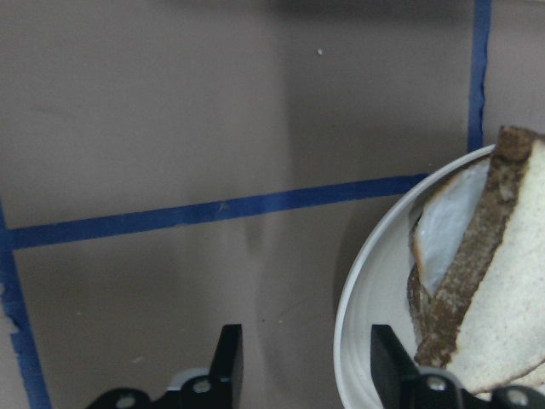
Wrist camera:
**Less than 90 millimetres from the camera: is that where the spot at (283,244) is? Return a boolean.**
false

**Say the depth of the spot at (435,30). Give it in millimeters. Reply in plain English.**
The photo places the spot at (435,30) at a depth of 198 millimetres.

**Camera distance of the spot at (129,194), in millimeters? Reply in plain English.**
The distance from the camera to the spot at (129,194) is 185 millimetres.

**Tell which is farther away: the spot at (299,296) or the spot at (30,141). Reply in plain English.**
Out of the spot at (299,296) and the spot at (30,141), the one further from the camera is the spot at (299,296).

